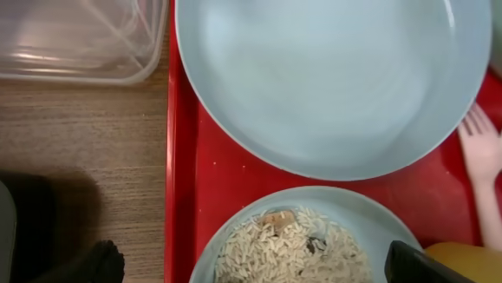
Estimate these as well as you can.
1. sideways move needed to align with the fork?
Should be 14.6 centimeters to the right.
2. How far away along the pointing direction is the fork from the gripper fingertips?
9.8 centimeters more.
3. Quick one: in the hand's frame, is the fork up or down from the tool line, and how far?
It's 0.6 centimeters up.
